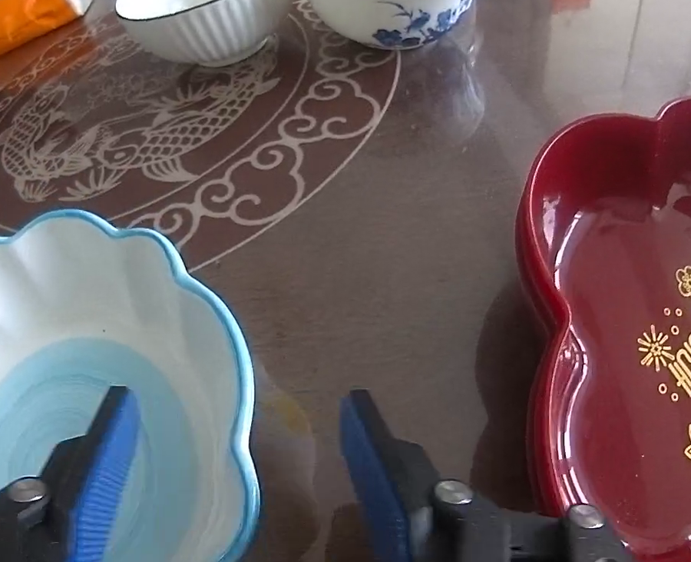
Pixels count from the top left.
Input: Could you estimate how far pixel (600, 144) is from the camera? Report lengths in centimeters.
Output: About 14.3 cm.
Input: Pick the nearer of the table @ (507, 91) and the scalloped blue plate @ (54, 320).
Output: The scalloped blue plate is nearer the lens.
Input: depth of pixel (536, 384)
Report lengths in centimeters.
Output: Its depth is about 11.3 cm.
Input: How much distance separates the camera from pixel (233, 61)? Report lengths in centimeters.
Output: Pixel (233, 61) sits about 26.6 cm away.
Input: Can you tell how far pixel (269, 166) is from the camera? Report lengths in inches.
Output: Its depth is about 8.7 in.
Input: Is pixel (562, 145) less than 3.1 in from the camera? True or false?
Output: false
